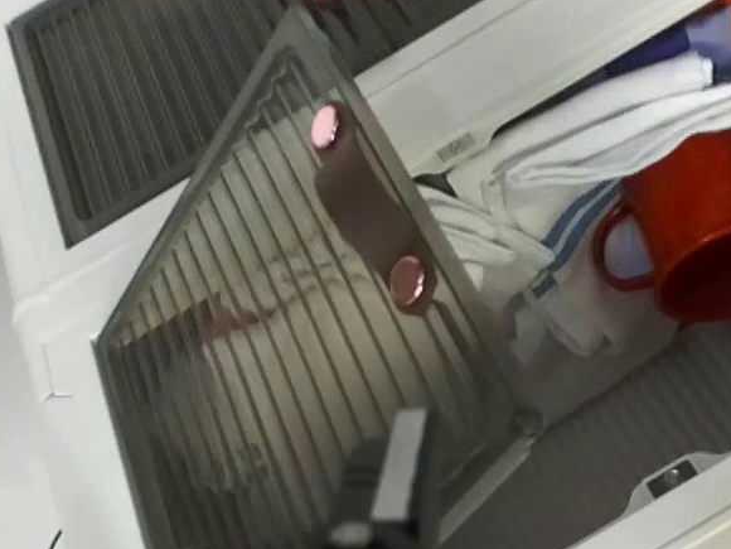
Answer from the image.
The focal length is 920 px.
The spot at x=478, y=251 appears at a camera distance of 19 inches.
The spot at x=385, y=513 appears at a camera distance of 5 inches.
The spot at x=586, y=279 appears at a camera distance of 21 inches.
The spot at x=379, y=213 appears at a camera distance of 13 inches.
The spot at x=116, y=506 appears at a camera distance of 16 inches.
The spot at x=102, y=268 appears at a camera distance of 19 inches.
